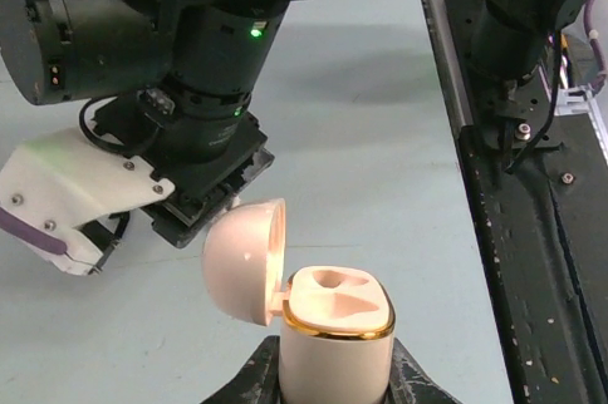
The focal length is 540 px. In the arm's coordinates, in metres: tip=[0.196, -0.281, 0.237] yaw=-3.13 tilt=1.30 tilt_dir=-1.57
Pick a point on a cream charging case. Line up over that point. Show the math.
Cream charging case: pixel (333, 309)
Spot straight below the gripper: (337, 350)
Gap right in the image ≈ -0.002 m
Gap up in the image ≈ -0.006 m, after correcting for the viewing angle (in raw pixels, the point is above the landing spot)
Image right, in the arm's axes = (cos(yaw), sin(yaw)) = (cos(-3.13), sin(-3.13)) = (-1.000, -0.012)
Image up, in the arm's axes = (-sin(yaw), cos(yaw)) = (0.012, -1.000)
Move = gap right × image right + gap up × image up = -0.002 × (-1.000, -0.012) + (-0.006) × (0.012, -1.000) = (0.002, 0.006) m
New position = tip + move = (0.196, -0.281) + (0.002, 0.006) = (0.198, -0.275) m
Distance to move = √(0.002² + 0.006²) = 0.006 m
Lined up before the move (within 0.02 m)? 0.006 < 0.02, so yes
